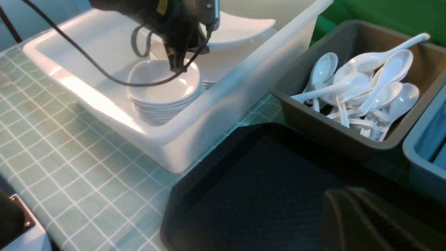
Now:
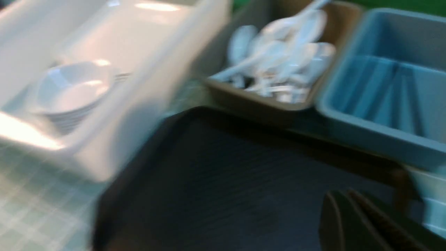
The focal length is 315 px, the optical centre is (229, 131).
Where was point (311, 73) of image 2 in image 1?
[392, 112]
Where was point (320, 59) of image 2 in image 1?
[403, 100]
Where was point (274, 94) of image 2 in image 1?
[351, 126]
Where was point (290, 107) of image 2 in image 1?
[369, 143]
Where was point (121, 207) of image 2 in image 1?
[188, 201]
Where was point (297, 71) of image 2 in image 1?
[378, 108]
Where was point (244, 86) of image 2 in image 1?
[321, 112]
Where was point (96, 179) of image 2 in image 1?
[171, 170]
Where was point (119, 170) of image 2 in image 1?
[191, 166]
